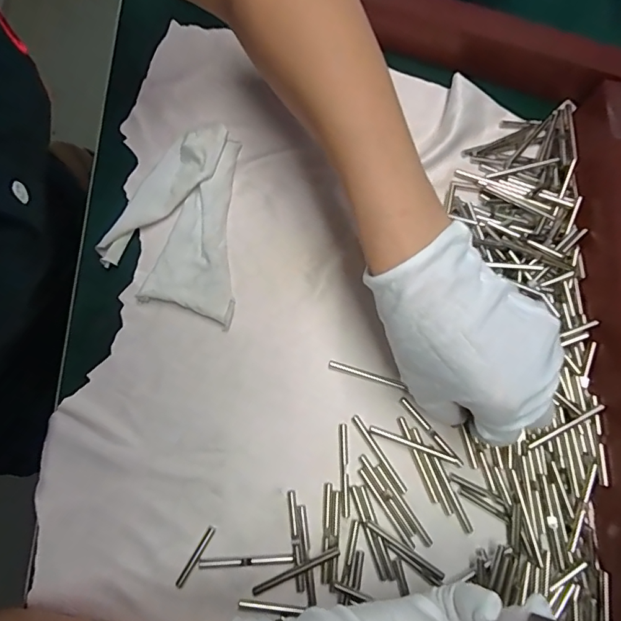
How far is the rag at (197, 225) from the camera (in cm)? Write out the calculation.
Edge pixels: (221, 124), (222, 327)
True size ≈ 13.7 cm
Size in pixels = √((222 - 221)² + (327 - 124)²) = 203 px
Focal length ≈ 450 px
Distance from the camera = focal length × true size / size in pixels = 450 × 13.7 / 203 = 30.4 cm
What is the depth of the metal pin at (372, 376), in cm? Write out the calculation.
Edge pixels: (328, 363), (405, 387)
True size ≈ 5.2 cm
Size in pixels = √((405 - 328)² + (387 - 363)²) = 81 px
Distance from the camera = focal length × true size / size in pixels = 450 × 5.2 / 81 = 28.9 cm
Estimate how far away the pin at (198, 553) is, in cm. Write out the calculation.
Edge pixels: (213, 526), (177, 588)
True size ≈ 4.1 cm
Size in pixels = √((213 - 177)² + (588 - 526)²) = 72 px
Distance from the camera = focal length × true size / size in pixels = 450 × 4.1 / 72 = 25.6 cm
